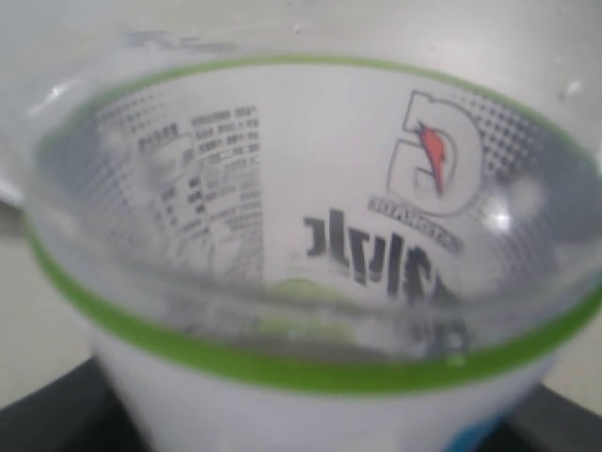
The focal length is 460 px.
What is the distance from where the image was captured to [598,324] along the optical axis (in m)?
0.205

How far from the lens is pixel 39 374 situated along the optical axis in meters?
0.192

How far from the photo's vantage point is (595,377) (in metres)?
0.184

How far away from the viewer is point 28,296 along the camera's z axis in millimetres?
225

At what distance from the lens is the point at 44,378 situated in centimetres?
19.1
